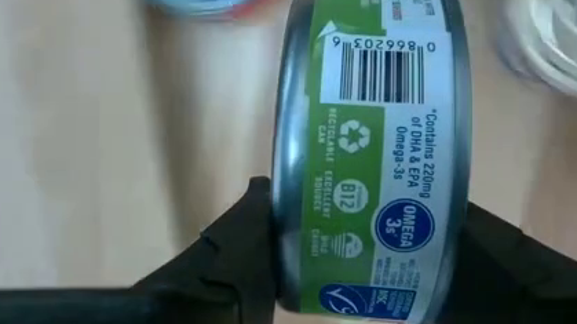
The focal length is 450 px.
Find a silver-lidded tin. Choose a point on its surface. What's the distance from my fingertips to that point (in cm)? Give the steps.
Where the fingertips would meet: at (344, 202), depth ≈ 11.0 cm
Silver-lidded tin: at (371, 177), depth ≈ 7.4 cm
Forward = object depth − fingertip depth = 7.4 − 11.0 = -3.6 cm
Right of the fingertips ≈ 0.1 cm
Down from the fingertips ≈ -1.0 cm
Total distance = √(forward² + right² + down²) = √((-3.6)² + 0.1² + (-1.0)²) = 3.7 cm
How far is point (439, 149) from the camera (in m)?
0.074
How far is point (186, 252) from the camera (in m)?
0.069
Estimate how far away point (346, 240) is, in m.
0.077
